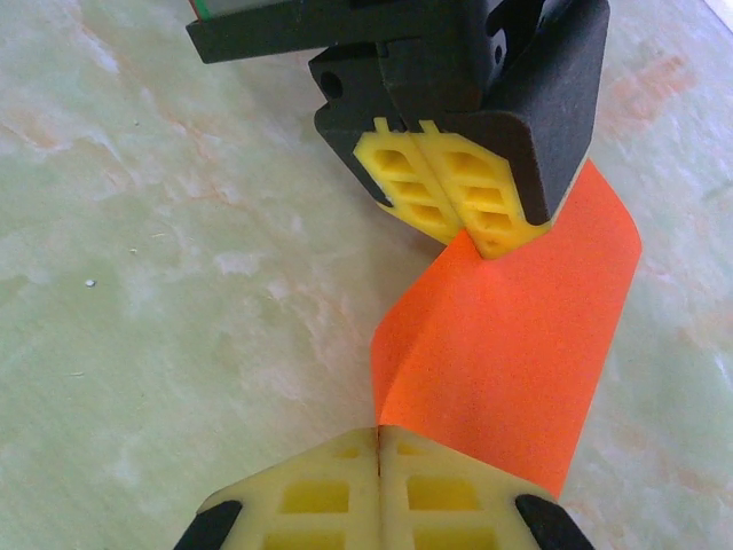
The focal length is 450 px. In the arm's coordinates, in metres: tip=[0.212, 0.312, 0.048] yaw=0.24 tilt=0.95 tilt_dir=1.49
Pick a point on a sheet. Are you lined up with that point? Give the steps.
Sheet: at (515, 344)
Spot straight below the gripper: (322, 461)
Offset right in the picture ≈ 0.069 m
Offset up in the picture ≈ 0.039 m
Picture right, in the arm's axes = (cos(yaw), sin(yaw)) = (cos(0.24), sin(0.24)) = (0.971, 0.238)
Picture up, in the arm's axes = (-sin(yaw), cos(yaw)) = (-0.238, 0.971)
Move = offset right × picture right + offset up × picture up = 0.069 × (0.971, 0.238) + 0.039 × (-0.238, 0.971) = (0.058, 0.054) m
Target = tip + move = (0.212, 0.312) + (0.058, 0.054) = (0.270, 0.366) m
Distance to move = √(0.058² + 0.054²) = 0.079 m
Lined up (within 0.02 m)? 0.079 ≥ 0.02, so no
